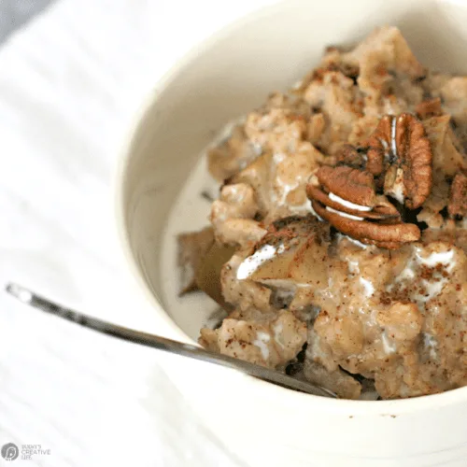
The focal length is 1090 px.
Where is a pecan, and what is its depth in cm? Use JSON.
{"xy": [358, 207], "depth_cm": 32.2}
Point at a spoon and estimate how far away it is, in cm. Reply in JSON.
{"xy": [162, 342], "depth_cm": 28.3}
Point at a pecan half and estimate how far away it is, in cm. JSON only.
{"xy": [370, 229], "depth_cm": 31.6}
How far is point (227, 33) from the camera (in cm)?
37.4
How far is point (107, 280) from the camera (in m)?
0.414
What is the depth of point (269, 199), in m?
0.345
